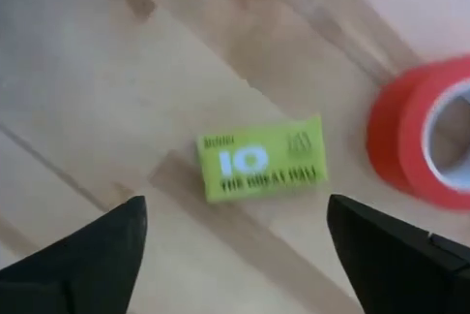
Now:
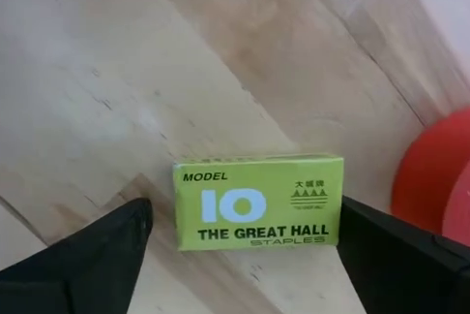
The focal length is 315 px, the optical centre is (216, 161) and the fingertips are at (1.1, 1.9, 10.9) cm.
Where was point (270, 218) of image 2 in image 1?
[272, 167]
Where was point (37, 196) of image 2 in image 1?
[98, 177]
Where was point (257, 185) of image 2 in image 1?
[259, 143]
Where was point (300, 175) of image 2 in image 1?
[289, 132]
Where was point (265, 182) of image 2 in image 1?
[265, 140]
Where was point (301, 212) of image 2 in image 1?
[294, 159]
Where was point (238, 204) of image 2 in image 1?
[247, 159]
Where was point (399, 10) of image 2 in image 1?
[347, 4]
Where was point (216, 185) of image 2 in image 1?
[229, 147]
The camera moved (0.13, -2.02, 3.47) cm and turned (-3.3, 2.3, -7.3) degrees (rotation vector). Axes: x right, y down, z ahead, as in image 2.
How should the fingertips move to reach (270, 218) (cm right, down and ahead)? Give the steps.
Match in image 1: (272, 167)
Lens distortion: small
Without the rotation = (272, 167) rotated by (3.3, -2.3, 7.3) degrees = (259, 155)
Disparity in y = 155 - 218 = -63 px
Pixels from centre = 155 - 161 = -6 px
Depth = (focal length * move down - pixels from centre * move ahead) / disparity = (315 * (-2.02) - (-6) * 3.47) / (-63) = (-636.3 - (-20.82)) / (-63) = -615.48 / (-63) = 9.8 cm
Right of the camera = (x - centre x) * depth / focal length = (270 - 216) * 9.8 / 315 = 1.7 cm
Down from the camera = (y - centre y) * depth / focal length = (218 - 161) * 9.8 / 315 = 1.8 cm
From the fingertips = (right, down, depth) - fingertips = (1.7, 1.8, 9.8) - (1.1, 1.9, 10.9) = (0.6, -0.1, -1.1) cm
Between the fingers? yes
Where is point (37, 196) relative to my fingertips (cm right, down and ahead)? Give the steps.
Match in image 1: (98, 177)
Lens distortion: small
Without the rotation = (98, 177) rotated by (3.3, -2.3, 7.3) degrees = (83, 143)
Disparity in y = 143 - 196 = -53 px
Pixels from centre = 143 - 161 = -18 px
Depth = (focal length * move down - pixels from centre * move ahead) / disparity = (315 * (-2.02) - (-18) * 3.47) / (-53) = (-636.3 - (-62.46)) / (-53) = -573.84 / (-53) = 10.8 cm
Right of the camera = (x - centre x) * depth / focal length = (37 - 216) * 10.8 / 315 = -6.1 cm
Down from the camera = (y - centre y) * depth / focal length = (196 - 161) * 10.8 / 315 = 1.2 cm
From the fingertips = (right, down, depth) - fingertips = (-6.1, 1.2, 10.8) - (1.1, 1.9, 10.9) = (-7.2, -0.7, -0.1) cm
Between the fingers? no
